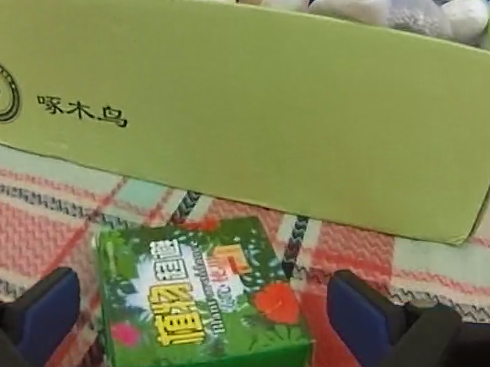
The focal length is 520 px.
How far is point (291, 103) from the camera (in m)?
0.187
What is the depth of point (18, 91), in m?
0.228
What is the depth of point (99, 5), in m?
0.191
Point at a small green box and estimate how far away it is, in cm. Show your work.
Pixel: (200, 312)
Edges: (101, 313), (299, 299)
Apparent size = sqrt((299 - 101)^2 + (313 - 299)^2) = 198 px
Physical size ≈ 6.1 cm
Distance from the camera = focal length * physical size / apparent size = 520 * 6.1 / 198 = 16.0 cm
